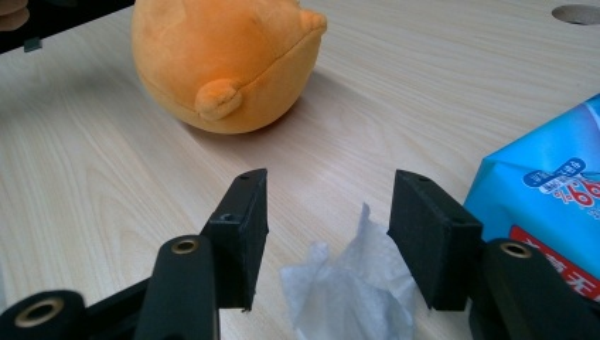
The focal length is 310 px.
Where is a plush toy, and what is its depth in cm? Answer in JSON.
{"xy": [227, 64], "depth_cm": 18.5}
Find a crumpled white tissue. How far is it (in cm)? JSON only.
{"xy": [354, 282], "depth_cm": 15.2}
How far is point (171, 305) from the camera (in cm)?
5.0
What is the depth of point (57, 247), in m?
0.196
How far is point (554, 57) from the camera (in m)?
0.265
